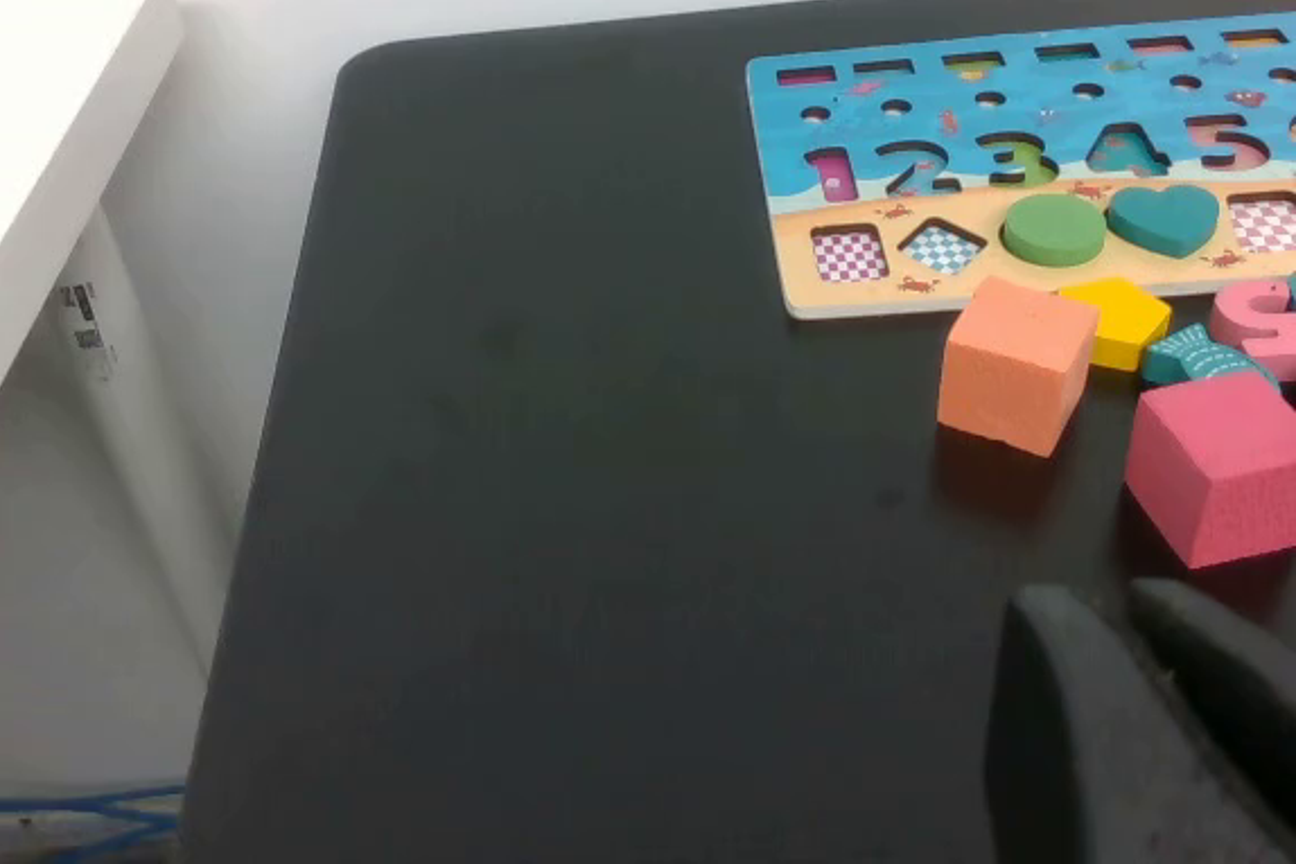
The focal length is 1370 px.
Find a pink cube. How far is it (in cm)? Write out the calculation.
Pixel: (1215, 465)
Opposite edges: (1210, 377), (1210, 567)
Apparent size = 567 - 377 = 190 px
Real size ≈ 5.4 cm
Distance from the camera = focal length × real size / apparent size = 1370 × 5.4 / 190 = 38.9 cm
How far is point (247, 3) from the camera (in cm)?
66.8
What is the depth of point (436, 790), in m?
0.334
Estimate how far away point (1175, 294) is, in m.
0.469
